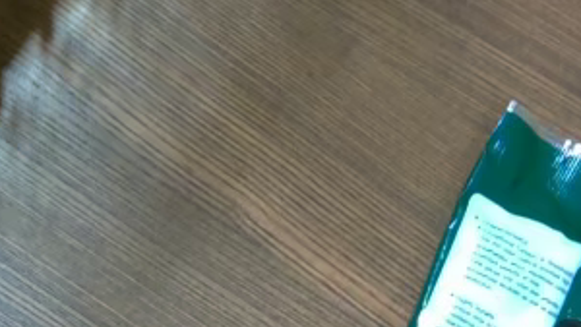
camera depth of the surface at <446, 283>	10.6 inches
camera depth of the surface at <570, 126>	12.0 inches
camera depth of the surface at <368, 244>	11.0 inches
camera depth of the surface at <467, 53>	11.9 inches
camera depth of the surface at <494, 49>	12.0 inches
camera depth of the surface at <305, 267>	10.7 inches
the surface at <39, 93> depth value	10.4 inches
